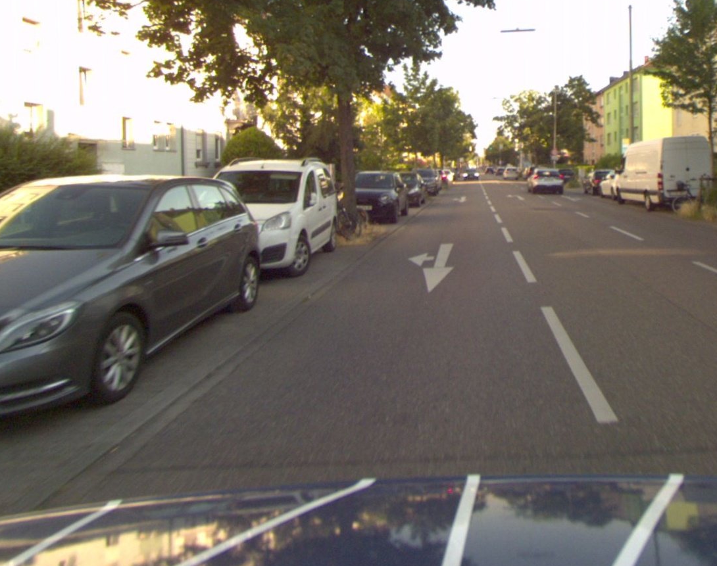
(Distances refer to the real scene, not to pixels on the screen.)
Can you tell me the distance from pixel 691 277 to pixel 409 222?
11.7 m

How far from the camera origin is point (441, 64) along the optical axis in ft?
45.6

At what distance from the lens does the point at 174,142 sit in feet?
101

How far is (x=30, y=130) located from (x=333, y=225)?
48.1 feet

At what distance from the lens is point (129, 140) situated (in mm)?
27239

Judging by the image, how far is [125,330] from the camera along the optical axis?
191 inches

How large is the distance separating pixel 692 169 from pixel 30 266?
1897 cm

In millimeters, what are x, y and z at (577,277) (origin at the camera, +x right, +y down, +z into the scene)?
(3106, -41, 8150)

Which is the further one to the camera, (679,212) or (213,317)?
(679,212)

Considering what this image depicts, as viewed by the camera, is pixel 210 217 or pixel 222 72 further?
pixel 222 72

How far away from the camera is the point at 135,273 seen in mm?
5232

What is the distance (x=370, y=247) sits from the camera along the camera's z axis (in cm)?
1329

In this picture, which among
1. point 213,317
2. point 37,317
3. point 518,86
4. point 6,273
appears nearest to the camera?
point 37,317

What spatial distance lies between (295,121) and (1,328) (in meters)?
34.6

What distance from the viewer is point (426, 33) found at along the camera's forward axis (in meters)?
11.0

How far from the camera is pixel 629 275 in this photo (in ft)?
26.9

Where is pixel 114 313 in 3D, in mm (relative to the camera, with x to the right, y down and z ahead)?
(-1610, 163, 4640)

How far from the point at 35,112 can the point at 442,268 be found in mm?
17687

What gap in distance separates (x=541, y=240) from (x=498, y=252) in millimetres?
1711

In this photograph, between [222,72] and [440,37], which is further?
[440,37]

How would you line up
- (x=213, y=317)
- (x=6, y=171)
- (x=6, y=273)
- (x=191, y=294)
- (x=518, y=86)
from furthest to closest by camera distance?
(x=518, y=86), (x=6, y=171), (x=213, y=317), (x=191, y=294), (x=6, y=273)

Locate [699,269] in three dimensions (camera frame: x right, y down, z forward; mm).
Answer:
(5258, -148, 8520)

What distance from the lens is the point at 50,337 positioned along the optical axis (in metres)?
4.17
